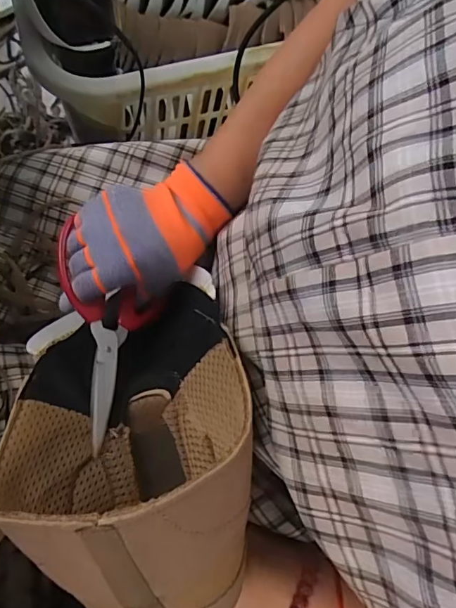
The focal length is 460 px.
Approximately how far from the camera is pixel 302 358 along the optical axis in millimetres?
234

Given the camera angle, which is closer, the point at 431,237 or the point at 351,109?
the point at 431,237

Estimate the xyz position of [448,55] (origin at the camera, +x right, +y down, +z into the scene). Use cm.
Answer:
(8.4, -9.7, 19.6)

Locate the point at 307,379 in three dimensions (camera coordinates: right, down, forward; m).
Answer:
(0.037, 0.036, 0.232)

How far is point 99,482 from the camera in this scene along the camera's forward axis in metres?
0.311

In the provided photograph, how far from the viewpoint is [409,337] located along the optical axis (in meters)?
0.176

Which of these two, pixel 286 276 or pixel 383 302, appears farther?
pixel 286 276

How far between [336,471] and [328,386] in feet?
0.132

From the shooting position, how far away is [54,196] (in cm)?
42.7

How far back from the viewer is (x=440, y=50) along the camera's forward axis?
0.650ft

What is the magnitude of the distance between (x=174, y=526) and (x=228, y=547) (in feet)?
0.148

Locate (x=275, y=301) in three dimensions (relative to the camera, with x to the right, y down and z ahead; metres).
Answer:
(0.023, -0.001, 0.242)

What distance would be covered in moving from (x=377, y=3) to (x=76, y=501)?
0.343m

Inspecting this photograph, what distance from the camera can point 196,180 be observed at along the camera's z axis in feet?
1.189

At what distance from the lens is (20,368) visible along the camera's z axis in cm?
34.6

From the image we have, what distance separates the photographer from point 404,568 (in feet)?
0.685

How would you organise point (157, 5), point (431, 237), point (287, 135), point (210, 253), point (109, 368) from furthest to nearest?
point (157, 5) > point (210, 253) > point (109, 368) > point (287, 135) > point (431, 237)

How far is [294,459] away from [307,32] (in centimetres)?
30.9

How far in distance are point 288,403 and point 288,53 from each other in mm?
273

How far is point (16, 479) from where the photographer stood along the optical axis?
0.271 metres

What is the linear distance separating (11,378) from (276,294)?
0.224 meters

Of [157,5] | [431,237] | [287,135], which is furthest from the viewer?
[157,5]
